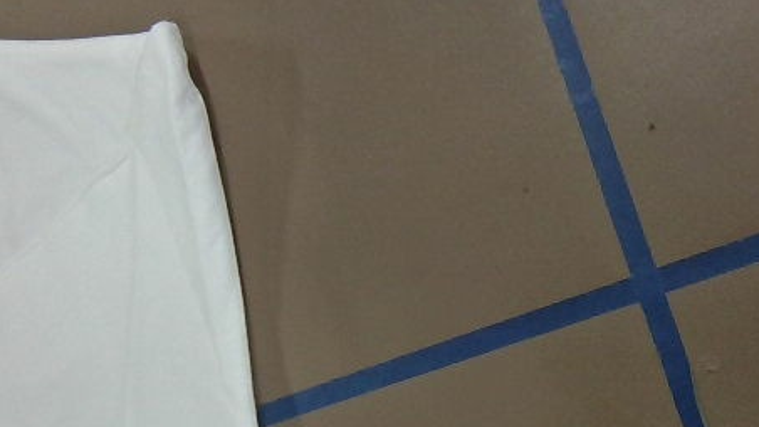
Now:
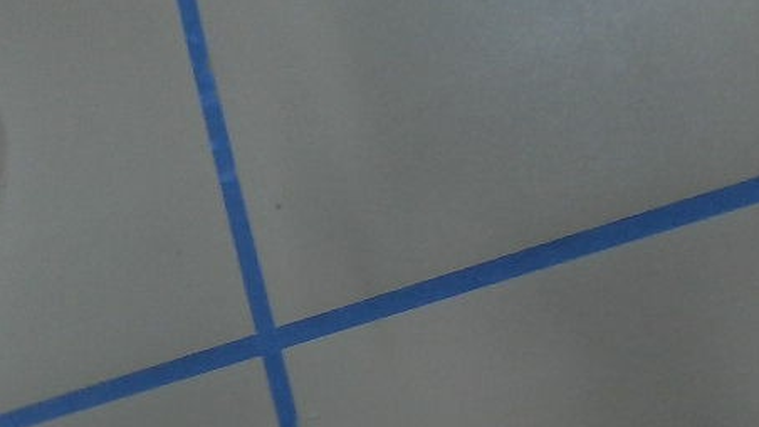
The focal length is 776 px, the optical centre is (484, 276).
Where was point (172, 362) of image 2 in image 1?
[524, 315]
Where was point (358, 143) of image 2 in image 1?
[749, 47]
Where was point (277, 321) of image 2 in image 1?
[658, 261]
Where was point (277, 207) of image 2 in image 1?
[649, 129]
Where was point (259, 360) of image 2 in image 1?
[638, 307]
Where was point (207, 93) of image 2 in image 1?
[549, 6]
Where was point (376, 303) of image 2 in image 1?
out of view
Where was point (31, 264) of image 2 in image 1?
[340, 215]
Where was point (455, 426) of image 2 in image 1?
out of view
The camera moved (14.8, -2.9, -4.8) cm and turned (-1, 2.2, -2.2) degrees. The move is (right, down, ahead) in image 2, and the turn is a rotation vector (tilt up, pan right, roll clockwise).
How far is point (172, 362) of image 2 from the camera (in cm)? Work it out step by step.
In image 1: (524, 315)
Lens distortion: small
With the camera's turn undone = (524, 315) rotated by (1, -2.2, 2.2) degrees = (493, 302)
Disparity in x = 493 - 172 = 321 px
Pixels from centre = 493 - 484 = 9 px
Depth = (focal length * move right - pixels from centre * move ahead) / disparity = (776 * 14.8 - 9 * (-4.8)) / 321 = (11484.8 - (-43.2)) / 321 = 11528 / 321 = 35.9 cm
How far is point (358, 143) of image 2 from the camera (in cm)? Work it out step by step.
In image 1: (749, 47)
Lens distortion: small
With the camera's turn undone = (749, 47) rotated by (1, -2.2, 2.2) degrees = (726, 45)
Disparity in x = 726 - 358 = 368 px
Pixels from centre = 726 - 484 = 242 px
Depth = (focal length * move right - pixels from centre * move ahead) / disparity = (776 * 14.8 - 242 * (-4.8)) / 368 = (11484.8 - (-1161.6)) / 368 = 12646.4 / 368 = 34.4 cm
